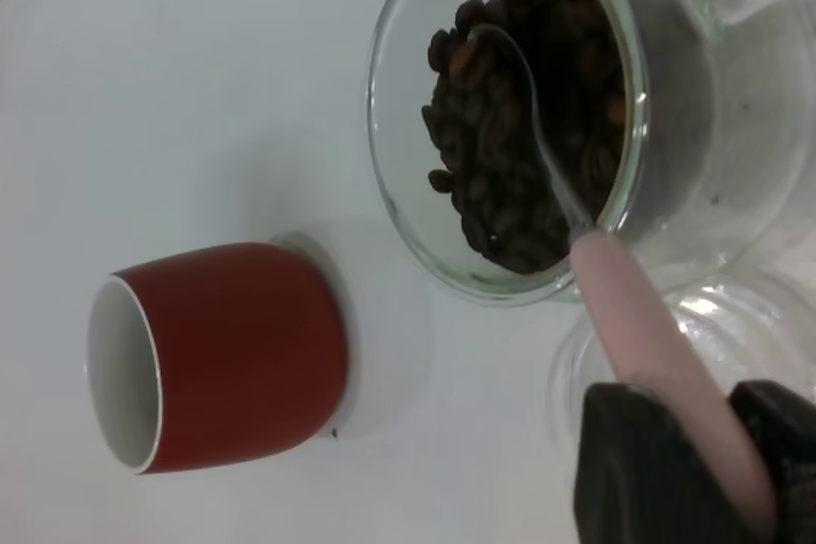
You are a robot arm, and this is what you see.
### Would `dist(the spoon at (x=648, y=350)) < dist(the red cup at (x=216, y=361))` evaluate to true, with dist measured from the camera?
yes

### Would the red cup at (x=216, y=361) be on the left or right hand side of a person facing the camera head-on?
right

### Would the red cup at (x=216, y=361) lead if the spoon at (x=648, y=350) and the red cup at (x=216, y=361) got reeled in toward the camera together?
no

### If a robot mixed up left and right and fetched what it thought was the right one of the red cup at (x=216, y=361) and the spoon at (x=648, y=350) in this image, which would it bring, the spoon at (x=648, y=350) or the red cup at (x=216, y=361)?
the red cup

### Which way, right or left, should the robot turn its wrist to bring the spoon at (x=648, y=350) to the middle of the picture?
right

